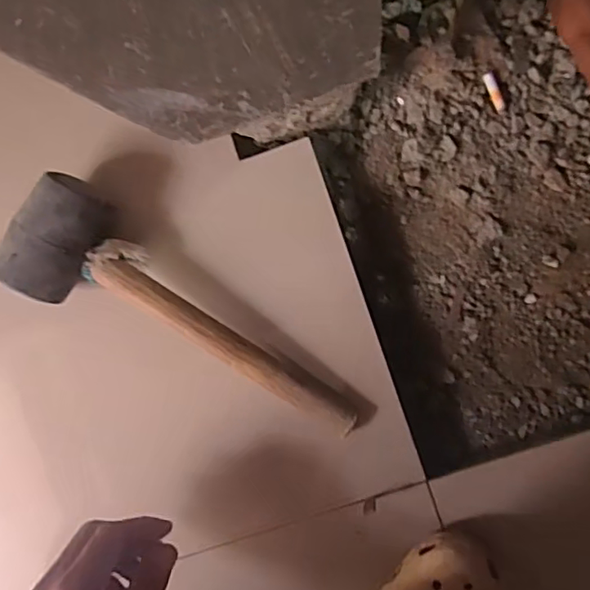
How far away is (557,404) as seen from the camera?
1.578 feet

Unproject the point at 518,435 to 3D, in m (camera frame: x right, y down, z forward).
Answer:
(0.194, 0.122, 0.485)

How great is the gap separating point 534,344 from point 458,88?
228 millimetres

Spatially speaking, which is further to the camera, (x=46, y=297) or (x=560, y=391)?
(x=560, y=391)

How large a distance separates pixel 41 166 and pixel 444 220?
599mm

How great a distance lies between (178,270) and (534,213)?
30.5cm

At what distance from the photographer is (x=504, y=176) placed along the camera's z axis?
47.6 cm

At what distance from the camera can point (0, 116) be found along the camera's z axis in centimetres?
78.0

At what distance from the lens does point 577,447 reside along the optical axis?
16.53 inches

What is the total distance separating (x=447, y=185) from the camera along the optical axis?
1.577ft

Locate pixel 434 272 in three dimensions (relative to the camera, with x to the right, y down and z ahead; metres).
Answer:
(0.122, -0.020, 0.493)

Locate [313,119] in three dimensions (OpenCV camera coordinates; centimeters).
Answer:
(1.5, -13.8, 45.0)

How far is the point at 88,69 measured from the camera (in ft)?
0.72

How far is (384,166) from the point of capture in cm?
48.5

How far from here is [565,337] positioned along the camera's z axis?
0.48 meters

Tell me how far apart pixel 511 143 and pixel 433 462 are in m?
0.28

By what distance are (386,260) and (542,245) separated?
13.3cm

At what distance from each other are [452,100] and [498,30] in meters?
0.07

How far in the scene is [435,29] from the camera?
46.2cm
